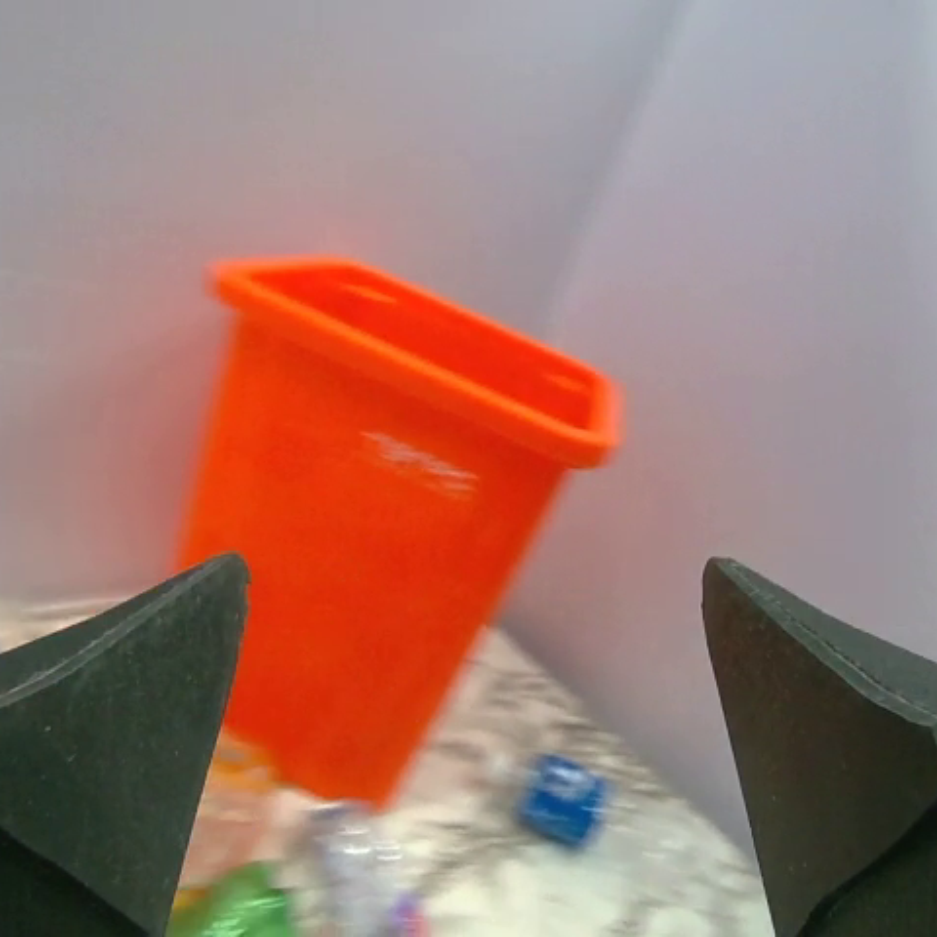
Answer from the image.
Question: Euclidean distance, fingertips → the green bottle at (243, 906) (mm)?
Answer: 420mm

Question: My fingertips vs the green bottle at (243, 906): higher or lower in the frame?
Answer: higher

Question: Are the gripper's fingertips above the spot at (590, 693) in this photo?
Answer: yes

